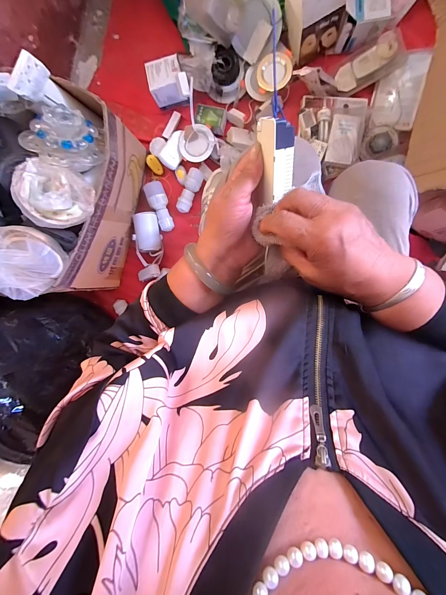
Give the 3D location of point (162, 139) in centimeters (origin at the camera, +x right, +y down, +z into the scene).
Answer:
(-18.2, -47.1, 78.8)

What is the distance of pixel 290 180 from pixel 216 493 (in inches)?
10.39

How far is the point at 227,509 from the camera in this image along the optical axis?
0.144 m

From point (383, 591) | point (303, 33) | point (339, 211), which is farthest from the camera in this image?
point (303, 33)

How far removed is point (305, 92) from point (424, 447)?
87.0 centimetres

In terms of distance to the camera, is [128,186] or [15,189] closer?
[15,189]

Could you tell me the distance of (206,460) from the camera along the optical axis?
170mm

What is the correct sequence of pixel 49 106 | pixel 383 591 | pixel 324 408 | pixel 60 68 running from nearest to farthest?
pixel 383 591 < pixel 324 408 < pixel 49 106 < pixel 60 68

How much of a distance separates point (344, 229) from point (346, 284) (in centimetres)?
4.8

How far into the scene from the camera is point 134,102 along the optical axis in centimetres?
81.5

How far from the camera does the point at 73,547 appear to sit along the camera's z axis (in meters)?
0.145

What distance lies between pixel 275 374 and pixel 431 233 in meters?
0.730

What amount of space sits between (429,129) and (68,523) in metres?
0.797

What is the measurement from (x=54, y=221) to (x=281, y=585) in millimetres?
614

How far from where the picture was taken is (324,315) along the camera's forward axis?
0.244 meters

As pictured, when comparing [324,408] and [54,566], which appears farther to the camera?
[324,408]

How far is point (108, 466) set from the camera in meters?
0.173

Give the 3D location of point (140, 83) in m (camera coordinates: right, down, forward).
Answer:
(-0.252, -0.653, 0.807)

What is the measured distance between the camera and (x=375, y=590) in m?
0.118

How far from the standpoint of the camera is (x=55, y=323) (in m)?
0.754

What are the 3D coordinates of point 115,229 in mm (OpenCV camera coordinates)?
(-297, -189, 731)

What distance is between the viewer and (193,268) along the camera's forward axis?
28.9cm

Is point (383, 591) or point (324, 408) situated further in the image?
point (324, 408)
